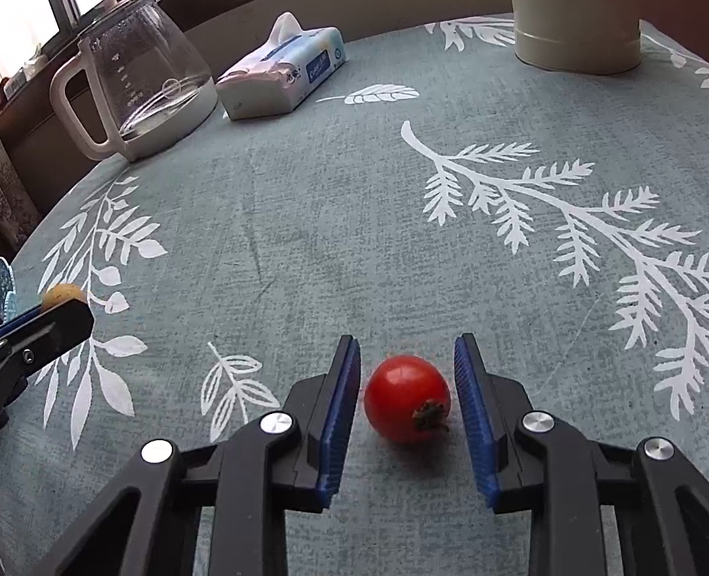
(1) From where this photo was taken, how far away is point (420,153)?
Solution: 23.4 cm
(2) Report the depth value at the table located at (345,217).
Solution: 22.0 cm
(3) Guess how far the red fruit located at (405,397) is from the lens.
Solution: 11.6 cm
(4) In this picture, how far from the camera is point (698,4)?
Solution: 35.2 cm
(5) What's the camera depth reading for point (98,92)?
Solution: 36.8 cm
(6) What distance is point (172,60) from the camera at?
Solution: 39.0 cm
